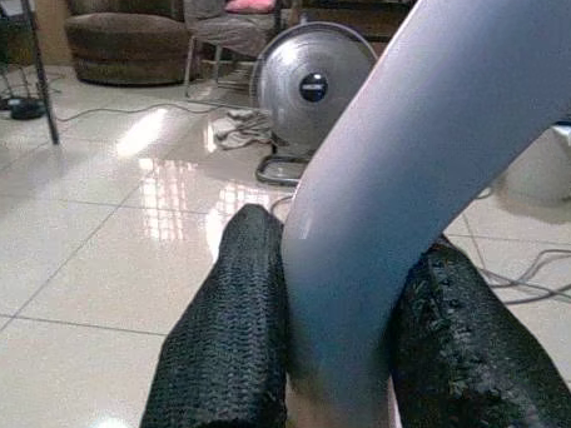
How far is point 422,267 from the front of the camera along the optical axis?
7.7 cm

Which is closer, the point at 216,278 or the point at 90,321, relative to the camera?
the point at 216,278

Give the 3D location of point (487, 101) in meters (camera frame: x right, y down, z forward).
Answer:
(0.026, -0.015, 0.065)

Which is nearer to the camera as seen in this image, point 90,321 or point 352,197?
point 352,197

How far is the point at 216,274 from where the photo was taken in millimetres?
77

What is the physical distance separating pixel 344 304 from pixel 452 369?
19 millimetres

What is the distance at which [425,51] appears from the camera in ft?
0.22

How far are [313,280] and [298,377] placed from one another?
0.063ft

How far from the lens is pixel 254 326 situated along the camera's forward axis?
6.5 centimetres

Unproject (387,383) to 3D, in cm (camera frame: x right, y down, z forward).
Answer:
(1.7, 2.8, 8.5)

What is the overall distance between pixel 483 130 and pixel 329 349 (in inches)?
1.54

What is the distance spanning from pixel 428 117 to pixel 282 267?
0.03 meters

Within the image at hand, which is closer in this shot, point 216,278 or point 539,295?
point 216,278

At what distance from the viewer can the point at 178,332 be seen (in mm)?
67

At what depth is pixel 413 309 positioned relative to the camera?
0.238ft

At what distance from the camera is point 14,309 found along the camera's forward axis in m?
1.05

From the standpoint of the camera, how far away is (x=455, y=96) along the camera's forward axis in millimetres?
66

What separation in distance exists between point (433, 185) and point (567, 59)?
0.02 meters

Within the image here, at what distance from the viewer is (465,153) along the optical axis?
67 millimetres

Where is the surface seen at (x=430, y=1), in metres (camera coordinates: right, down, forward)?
(0.020, -0.030, 0.069)

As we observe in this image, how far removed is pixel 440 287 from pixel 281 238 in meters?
0.03
